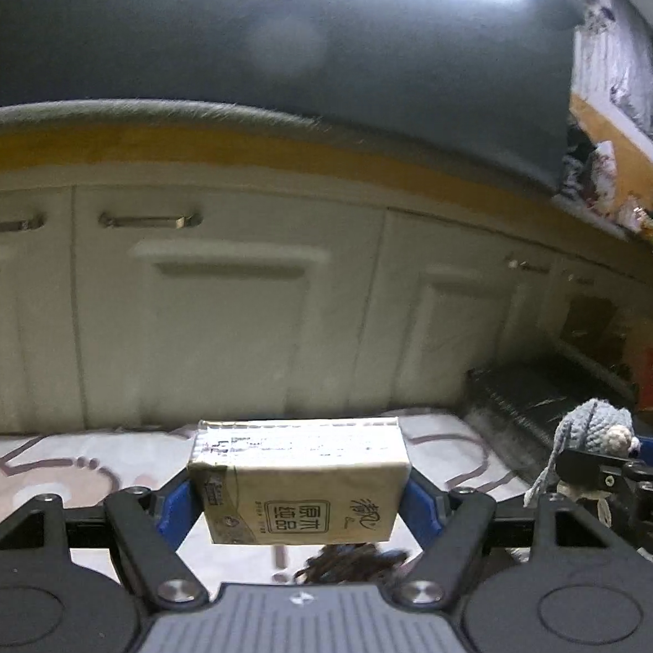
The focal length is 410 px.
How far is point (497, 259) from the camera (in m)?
0.544
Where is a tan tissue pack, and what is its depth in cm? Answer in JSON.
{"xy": [268, 481], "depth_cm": 12.6}
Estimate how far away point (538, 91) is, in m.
0.387
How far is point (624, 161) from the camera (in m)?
1.231
